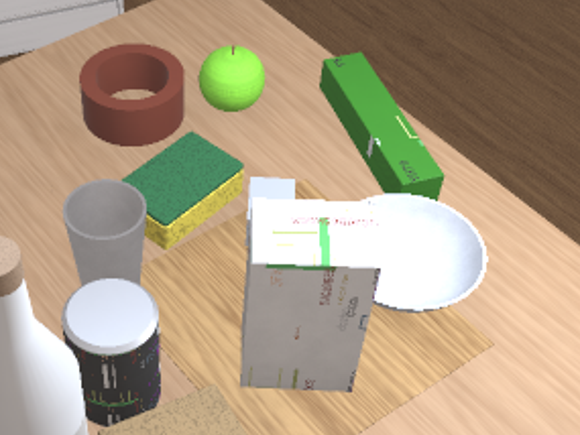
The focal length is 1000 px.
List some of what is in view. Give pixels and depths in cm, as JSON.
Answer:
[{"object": "can", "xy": [114, 348], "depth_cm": 72.2}]

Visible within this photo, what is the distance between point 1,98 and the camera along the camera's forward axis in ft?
3.516

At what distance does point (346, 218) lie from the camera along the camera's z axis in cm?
76.0

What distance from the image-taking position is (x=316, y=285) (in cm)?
74.3

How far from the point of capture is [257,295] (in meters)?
0.750

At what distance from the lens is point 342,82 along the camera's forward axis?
106.8 centimetres

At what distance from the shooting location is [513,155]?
2479 millimetres

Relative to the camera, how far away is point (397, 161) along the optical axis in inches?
38.99
